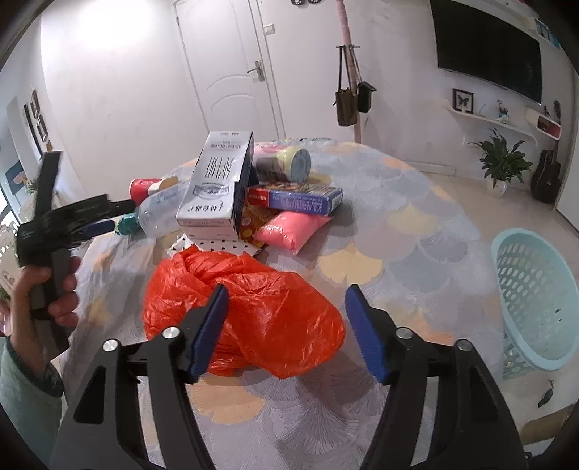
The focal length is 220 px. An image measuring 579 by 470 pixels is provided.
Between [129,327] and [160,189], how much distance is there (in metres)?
0.188

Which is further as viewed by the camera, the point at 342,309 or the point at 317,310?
the point at 342,309

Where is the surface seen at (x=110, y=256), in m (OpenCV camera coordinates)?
(-0.262, 0.031, 0.247)

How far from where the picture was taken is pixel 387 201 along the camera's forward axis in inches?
9.61

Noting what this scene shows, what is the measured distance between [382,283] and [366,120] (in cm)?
169.5

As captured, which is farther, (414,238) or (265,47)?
(265,47)

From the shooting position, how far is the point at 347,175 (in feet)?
0.966

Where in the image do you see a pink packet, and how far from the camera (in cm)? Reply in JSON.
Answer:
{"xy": [291, 230], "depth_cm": 19.3}

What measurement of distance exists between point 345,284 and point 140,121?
76.66 inches

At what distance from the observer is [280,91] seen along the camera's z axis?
1.536 meters

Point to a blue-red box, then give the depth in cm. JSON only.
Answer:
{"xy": [295, 199], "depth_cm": 20.6}

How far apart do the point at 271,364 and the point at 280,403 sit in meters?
0.046

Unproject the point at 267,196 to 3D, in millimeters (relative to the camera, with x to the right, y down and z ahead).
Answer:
(-22, -39, 220)

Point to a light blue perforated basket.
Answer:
(536,304)

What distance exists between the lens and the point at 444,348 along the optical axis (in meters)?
0.063

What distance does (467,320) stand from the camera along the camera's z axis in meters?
0.128

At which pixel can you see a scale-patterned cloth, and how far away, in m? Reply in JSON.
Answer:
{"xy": [409, 231], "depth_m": 0.205}

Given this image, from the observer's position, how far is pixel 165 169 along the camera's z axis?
1.689 m

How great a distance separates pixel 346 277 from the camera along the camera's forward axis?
0.597ft

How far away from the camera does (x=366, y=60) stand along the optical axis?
1151 mm

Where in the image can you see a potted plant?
(499, 166)

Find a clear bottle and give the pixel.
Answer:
(159, 212)

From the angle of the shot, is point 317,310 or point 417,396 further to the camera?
point 317,310
